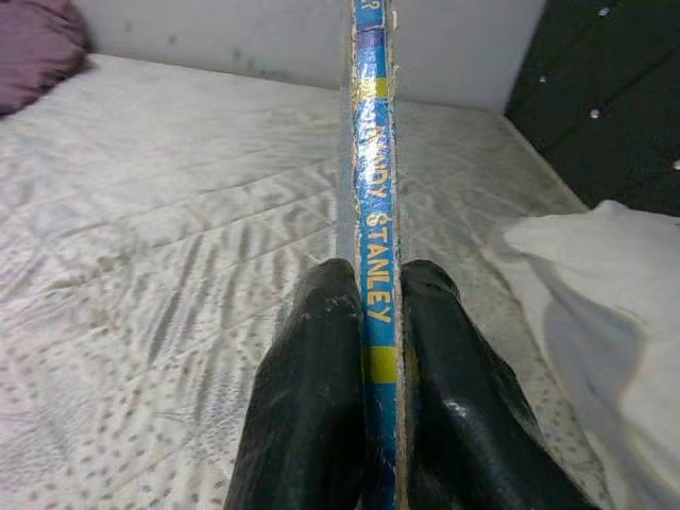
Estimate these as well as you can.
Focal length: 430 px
Query: I need to know if the spot at x=413, y=245 is closer than 40 cm to the camera. Answer yes or no.
Result: no
Query: I'd like the distance from the camera to the spot at x=50, y=74. (Unit: centimeters)
Result: ~98.0 cm
Query: Quick one: the spot at x=546, y=325 or the spot at x=21, y=98, which is farther out from the camera?
Result: the spot at x=21, y=98
